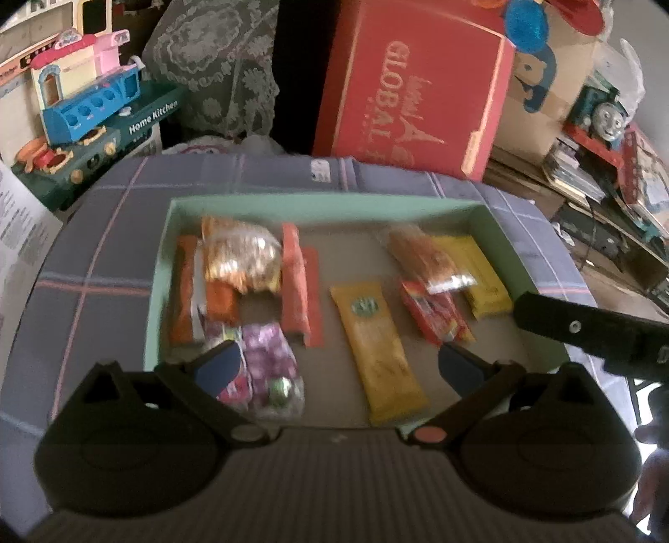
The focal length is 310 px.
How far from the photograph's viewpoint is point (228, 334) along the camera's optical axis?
21.7 cm

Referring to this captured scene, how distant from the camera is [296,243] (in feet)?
0.965

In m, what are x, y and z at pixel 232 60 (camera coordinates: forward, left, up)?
(0.660, 0.280, 0.555)

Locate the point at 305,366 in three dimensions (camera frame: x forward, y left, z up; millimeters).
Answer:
(256, 27, -85)

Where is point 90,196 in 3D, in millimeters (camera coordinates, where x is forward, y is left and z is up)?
(336, 356, 104)

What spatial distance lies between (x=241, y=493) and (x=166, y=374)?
5.2cm

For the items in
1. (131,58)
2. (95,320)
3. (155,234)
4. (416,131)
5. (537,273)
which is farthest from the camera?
(131,58)

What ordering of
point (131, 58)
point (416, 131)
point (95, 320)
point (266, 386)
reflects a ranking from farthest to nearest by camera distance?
point (131, 58) > point (416, 131) > point (95, 320) > point (266, 386)

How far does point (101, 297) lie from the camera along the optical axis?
0.831 feet

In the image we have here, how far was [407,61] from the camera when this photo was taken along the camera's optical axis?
1.467 ft

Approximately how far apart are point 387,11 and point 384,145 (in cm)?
26.1

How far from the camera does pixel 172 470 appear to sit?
0.043 metres

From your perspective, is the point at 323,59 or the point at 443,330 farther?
the point at 323,59

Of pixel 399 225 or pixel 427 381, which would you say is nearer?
pixel 427 381

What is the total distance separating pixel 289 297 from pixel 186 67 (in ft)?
2.784

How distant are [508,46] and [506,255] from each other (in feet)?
1.425

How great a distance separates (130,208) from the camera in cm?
33.4

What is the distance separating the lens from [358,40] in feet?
1.412

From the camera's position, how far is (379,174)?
1.522ft

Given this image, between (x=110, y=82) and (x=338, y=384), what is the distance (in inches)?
32.30

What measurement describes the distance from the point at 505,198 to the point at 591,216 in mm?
519

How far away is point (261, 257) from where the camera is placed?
269 mm
